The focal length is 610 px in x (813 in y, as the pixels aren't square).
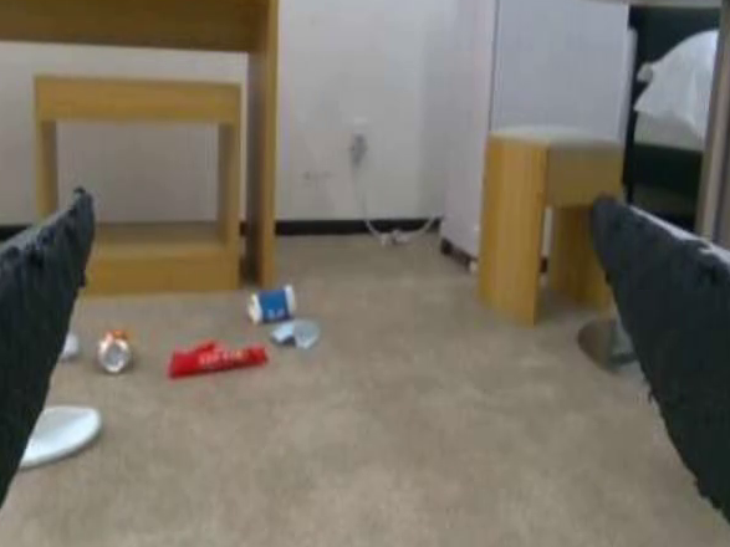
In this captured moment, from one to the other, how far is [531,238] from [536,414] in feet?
1.75

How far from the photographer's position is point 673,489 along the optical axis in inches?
44.13

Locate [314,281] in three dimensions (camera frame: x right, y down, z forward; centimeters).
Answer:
(-17.4, 1.9, 193.0)

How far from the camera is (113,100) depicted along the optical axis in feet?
5.18

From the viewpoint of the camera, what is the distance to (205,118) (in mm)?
1680

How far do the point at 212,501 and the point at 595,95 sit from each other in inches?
70.29

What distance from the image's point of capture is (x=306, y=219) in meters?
2.47

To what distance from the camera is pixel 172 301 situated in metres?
1.66

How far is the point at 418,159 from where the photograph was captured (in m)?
2.61

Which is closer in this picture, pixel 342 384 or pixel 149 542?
pixel 149 542

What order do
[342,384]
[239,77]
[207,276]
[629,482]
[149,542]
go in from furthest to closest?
[239,77], [207,276], [342,384], [629,482], [149,542]

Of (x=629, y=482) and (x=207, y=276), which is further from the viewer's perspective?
(x=207, y=276)

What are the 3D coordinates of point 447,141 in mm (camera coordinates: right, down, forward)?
(347, -438, 2638)

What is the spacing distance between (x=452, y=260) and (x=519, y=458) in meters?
1.20

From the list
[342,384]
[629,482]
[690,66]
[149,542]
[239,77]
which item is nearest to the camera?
[149,542]

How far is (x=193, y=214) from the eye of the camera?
7.439 feet

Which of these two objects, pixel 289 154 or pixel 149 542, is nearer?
pixel 149 542

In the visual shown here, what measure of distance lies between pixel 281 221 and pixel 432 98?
0.77 meters

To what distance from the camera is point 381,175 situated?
255.5 cm

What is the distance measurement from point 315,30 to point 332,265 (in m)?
0.76

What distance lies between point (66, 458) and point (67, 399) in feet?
0.61

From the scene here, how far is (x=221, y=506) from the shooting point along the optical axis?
3.033ft

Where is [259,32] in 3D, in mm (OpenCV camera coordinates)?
(-332, -559, 1781)
